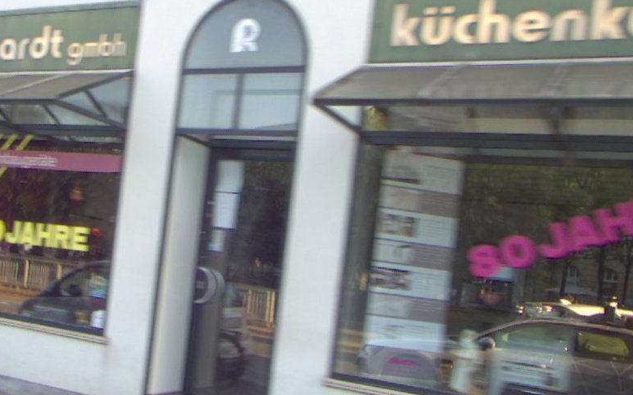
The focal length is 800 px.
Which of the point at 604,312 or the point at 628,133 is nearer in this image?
the point at 628,133

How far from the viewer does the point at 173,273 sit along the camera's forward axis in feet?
22.3

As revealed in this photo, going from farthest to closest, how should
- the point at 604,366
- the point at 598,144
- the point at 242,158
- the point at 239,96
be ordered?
1. the point at 604,366
2. the point at 242,158
3. the point at 239,96
4. the point at 598,144

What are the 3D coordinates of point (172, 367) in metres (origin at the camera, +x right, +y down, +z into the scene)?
(-1.25, 1.43, 6.83)

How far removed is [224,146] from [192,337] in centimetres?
167

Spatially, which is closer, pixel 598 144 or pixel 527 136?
pixel 598 144

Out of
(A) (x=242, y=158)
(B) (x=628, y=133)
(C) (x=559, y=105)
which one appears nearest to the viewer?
(C) (x=559, y=105)

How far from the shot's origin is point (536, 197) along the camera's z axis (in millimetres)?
10497

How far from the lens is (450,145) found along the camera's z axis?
593cm

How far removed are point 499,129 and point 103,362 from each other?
11.9 ft

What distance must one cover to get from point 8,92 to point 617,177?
19.3 feet

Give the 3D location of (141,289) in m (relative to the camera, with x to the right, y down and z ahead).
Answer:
(-1.47, 0.74, 6.63)

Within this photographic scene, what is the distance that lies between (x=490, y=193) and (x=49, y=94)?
609 cm

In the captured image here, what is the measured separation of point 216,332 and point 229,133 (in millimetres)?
2917

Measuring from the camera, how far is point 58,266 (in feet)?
34.3

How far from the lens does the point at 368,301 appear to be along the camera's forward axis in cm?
661

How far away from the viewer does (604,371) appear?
10.6m

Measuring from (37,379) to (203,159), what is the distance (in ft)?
8.00

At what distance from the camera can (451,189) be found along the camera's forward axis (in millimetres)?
6366

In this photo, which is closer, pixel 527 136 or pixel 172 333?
pixel 527 136

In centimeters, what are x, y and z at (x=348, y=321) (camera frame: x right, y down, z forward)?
(23, 91, 624)

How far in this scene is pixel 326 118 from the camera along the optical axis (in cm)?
611

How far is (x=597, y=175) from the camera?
848 centimetres
